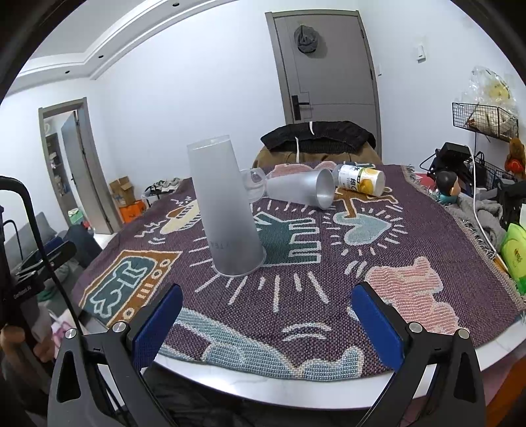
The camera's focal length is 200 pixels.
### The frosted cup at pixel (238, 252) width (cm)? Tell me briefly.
Side to side, the width of the frosted cup at pixel (238, 252) is about 6.4 cm.

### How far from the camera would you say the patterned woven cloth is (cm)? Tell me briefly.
From the viewpoint of this photo, the patterned woven cloth is 20.6 cm away.

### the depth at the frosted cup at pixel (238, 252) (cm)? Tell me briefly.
The z-distance from the camera to the frosted cup at pixel (238, 252) is 26.9 cm.

